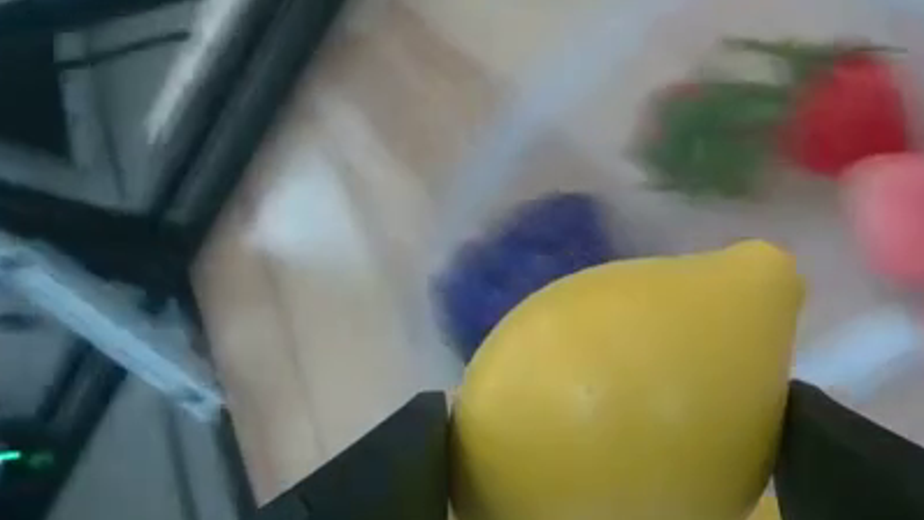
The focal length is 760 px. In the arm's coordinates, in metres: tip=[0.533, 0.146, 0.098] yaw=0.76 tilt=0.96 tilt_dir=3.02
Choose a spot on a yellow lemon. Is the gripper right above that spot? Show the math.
Yellow lemon: at (623, 423)
Spot straight below the gripper: (612, 416)
Gap right in the picture ≈ 0.012 m
Gap up in the picture ≈ -0.005 m
Picture right, in the arm's axes = (cos(yaw), sin(yaw)) = (cos(0.76), sin(0.76)) = (0.725, 0.689)
Picture up, in the arm's axes = (-sin(yaw), cos(yaw)) = (-0.689, 0.725)
Move = gap right × picture right + gap up × picture up = 0.012 × (0.725, 0.689) + (-0.005) × (-0.689, 0.725) = (0.012, 0.005) m
Goal = tip + move = (0.533, 0.146) + (0.012, 0.005) = (0.545, 0.151) m
Length of the move = √(0.012² + 0.005²) = 0.013 m
Lined up (within 0.02 m)? 0.013 < 0.02, so yes
